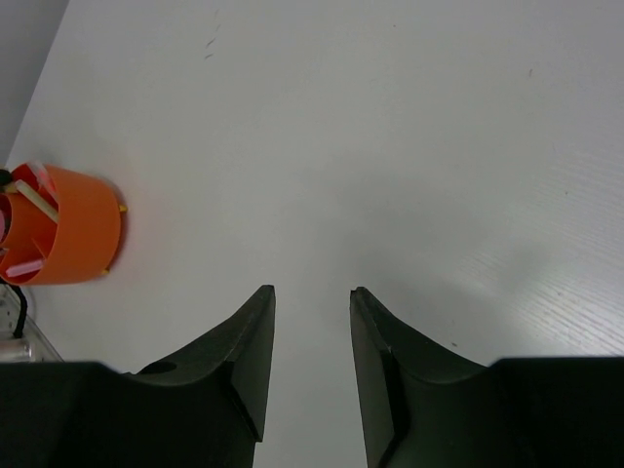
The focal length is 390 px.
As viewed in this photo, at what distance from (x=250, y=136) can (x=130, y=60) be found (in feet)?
0.864

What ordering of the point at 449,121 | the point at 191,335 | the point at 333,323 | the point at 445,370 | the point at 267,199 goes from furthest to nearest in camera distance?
the point at 191,335, the point at 267,199, the point at 333,323, the point at 449,121, the point at 445,370

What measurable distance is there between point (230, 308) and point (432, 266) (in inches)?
8.65

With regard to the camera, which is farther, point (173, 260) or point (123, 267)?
point (123, 267)

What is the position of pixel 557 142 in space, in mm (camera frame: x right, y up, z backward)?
(184, 74, -293)

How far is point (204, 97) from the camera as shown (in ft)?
1.536

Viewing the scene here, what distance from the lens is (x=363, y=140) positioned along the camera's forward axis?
0.366m

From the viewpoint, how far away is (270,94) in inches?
16.63

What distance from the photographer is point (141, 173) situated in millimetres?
505

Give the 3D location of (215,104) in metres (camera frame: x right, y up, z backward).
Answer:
(-0.123, 0.161, -0.457)

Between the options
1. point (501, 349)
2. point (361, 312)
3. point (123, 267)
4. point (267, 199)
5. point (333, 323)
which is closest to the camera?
point (361, 312)

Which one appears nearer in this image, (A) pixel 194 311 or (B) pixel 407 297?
(B) pixel 407 297

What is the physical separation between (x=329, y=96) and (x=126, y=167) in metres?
0.308

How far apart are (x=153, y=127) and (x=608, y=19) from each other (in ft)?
1.602

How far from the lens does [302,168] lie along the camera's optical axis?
1.292 ft

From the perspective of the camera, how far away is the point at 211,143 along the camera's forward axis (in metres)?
0.454

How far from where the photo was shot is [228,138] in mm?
443

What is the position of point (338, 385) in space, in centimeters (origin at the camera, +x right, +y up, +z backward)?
(1.8, -13.6, -35.4)

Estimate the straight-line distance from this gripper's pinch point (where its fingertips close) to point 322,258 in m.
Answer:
0.225

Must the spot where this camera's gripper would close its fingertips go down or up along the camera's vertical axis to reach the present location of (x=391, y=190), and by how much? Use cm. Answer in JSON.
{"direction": "up", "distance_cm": 6.5}

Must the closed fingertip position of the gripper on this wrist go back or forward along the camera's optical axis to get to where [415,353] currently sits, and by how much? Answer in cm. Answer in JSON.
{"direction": "back", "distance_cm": 6.7}

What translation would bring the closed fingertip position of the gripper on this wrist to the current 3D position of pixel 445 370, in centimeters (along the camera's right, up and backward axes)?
(2.6, -0.2, 8.0)

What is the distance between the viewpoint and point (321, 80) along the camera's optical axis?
395 millimetres

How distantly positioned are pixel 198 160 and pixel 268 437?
0.318 m

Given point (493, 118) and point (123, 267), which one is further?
point (123, 267)

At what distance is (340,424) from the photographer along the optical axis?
35.0 centimetres

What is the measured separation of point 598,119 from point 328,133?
224 millimetres
